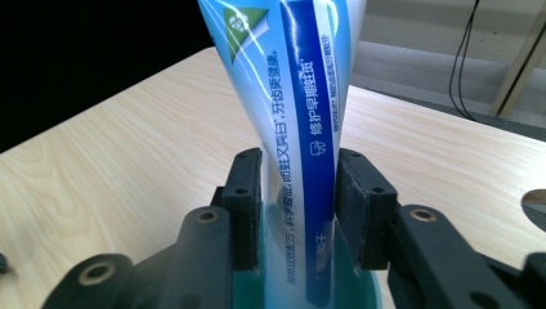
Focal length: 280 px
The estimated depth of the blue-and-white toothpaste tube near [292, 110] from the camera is 7.4 cm.
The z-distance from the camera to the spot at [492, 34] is 102.4 cm.
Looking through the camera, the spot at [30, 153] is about 38.0 cm away.
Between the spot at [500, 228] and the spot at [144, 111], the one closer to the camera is the spot at [500, 228].
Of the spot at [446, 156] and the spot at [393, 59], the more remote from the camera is the spot at [393, 59].
